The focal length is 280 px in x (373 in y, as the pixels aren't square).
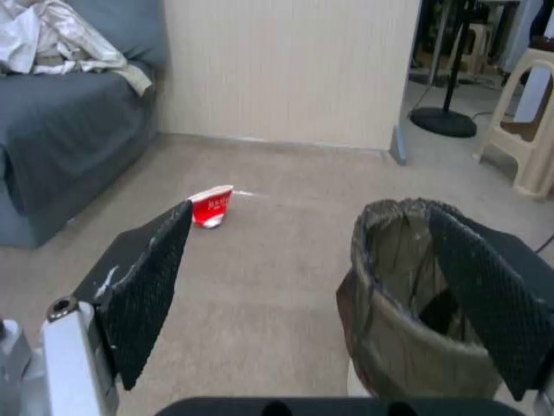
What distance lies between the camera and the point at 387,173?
128.6 centimetres

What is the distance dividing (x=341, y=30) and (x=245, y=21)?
436 mm

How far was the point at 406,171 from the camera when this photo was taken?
1322 millimetres

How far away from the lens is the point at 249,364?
57.0 cm

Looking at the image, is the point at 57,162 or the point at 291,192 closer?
the point at 57,162

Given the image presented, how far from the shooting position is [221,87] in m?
1.372

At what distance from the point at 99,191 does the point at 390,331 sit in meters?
1.011

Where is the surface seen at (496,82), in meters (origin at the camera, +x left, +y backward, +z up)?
(-2.492, -3.193, 1.093)

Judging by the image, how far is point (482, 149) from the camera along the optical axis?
1444 millimetres

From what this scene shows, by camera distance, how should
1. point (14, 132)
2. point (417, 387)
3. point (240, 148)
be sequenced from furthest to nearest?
1. point (240, 148)
2. point (14, 132)
3. point (417, 387)

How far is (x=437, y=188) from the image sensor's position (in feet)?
3.986

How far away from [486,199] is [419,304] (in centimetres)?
87.4

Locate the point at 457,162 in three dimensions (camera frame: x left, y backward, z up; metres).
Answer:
(-0.929, -1.447, 0.185)

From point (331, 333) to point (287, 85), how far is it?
0.980 m

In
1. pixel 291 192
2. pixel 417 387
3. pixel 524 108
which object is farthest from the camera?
pixel 524 108

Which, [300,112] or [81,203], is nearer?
[81,203]

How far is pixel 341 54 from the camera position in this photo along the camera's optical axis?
4.299 ft

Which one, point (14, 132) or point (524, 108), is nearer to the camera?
point (14, 132)

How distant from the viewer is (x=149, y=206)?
966 mm

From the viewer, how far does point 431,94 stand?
255.2cm

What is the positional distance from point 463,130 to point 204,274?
1739 mm

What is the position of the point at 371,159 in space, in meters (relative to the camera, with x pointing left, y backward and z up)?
(-0.465, -1.393, 0.189)

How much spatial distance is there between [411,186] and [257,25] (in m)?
0.868
